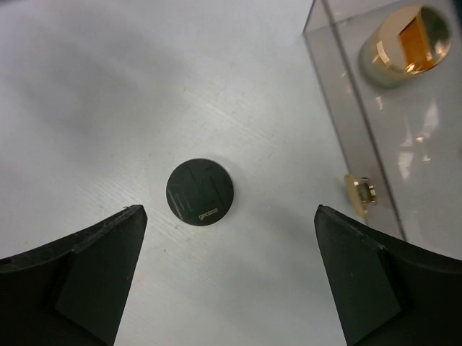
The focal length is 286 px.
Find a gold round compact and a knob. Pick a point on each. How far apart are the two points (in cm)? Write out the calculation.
Gold round compact: pixel (404, 36), depth ≈ 22.2 cm
Knob: pixel (359, 193), depth ≈ 23.5 cm
Difference in the image plane ≈ 12.9 cm
Depth difference = 23.5 - 22.2 = 1.3 cm
Distance = √(difference in the image plane² + depth difference²) = √(12.9² + 1.3²) = 13.0 cm
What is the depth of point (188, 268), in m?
0.285
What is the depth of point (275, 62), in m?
0.278
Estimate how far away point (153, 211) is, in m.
0.285
